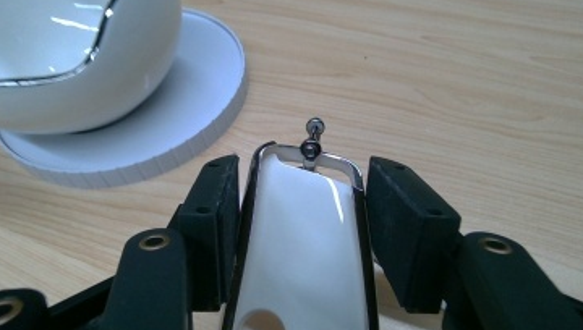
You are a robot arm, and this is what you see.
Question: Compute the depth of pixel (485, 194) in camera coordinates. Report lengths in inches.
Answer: about 7.5in

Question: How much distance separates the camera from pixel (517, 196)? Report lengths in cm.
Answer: about 19.0cm

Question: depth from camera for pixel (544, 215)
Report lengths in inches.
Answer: about 7.2in

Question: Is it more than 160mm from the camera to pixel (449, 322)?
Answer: no

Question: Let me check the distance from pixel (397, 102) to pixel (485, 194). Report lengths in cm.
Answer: about 7.8cm

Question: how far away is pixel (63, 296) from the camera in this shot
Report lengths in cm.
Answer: about 15.9cm

